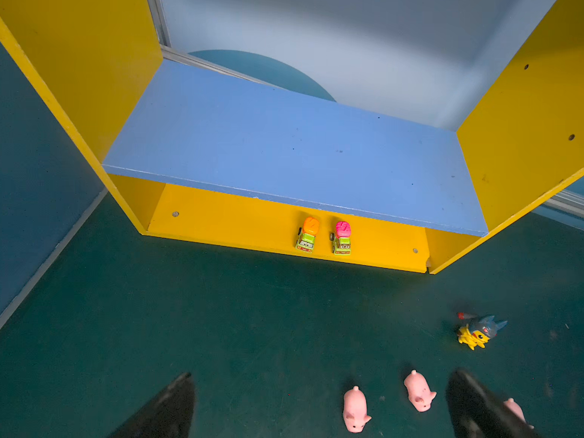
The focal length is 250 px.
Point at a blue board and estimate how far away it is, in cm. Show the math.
Location: (217, 132)
Endpoints: (130, 115), (469, 174)
Size in the image = √((469 - 130)² + (174 - 115)²) = 344 px
Real size ≈ 47.6 cm
Distance from the camera = focal length · real size / size in the image = 250 · 47.6 / 344 = 34.6 cm
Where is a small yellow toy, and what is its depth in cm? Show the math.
Location: (477, 332)
Endpoints: (466, 344), (493, 315)
Size in the image = √((493 - 466)² + (344 - 315)²) = 40 px
Real size ≈ 6.2 cm
Distance from the camera = focal length · real size / size in the image = 250 · 6.2 / 40 = 38.8 cm
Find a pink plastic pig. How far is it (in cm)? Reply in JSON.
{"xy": [422, 395], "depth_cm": 34.8}
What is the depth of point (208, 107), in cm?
34.2
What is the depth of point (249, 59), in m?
0.48
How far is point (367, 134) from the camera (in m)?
0.39
